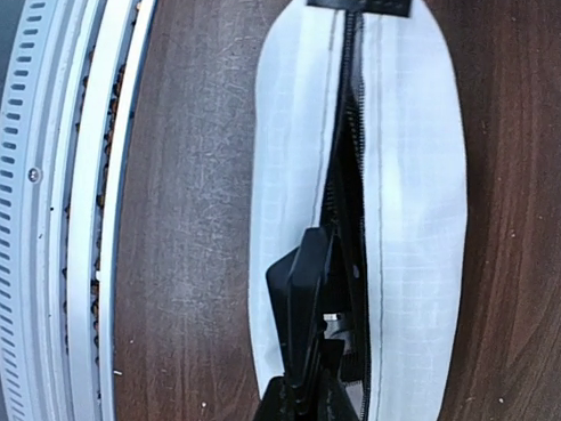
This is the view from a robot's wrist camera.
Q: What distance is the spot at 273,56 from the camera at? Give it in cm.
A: The spot at 273,56 sits about 11.0 cm away.
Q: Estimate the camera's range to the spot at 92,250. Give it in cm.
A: That's 24.6 cm.
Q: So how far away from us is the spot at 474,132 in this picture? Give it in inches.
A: Roughly 7.9 in.
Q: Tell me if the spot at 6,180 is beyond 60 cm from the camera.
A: no
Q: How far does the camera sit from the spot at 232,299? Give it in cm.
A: The spot at 232,299 sits about 23.3 cm away.
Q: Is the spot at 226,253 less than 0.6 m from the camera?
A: yes
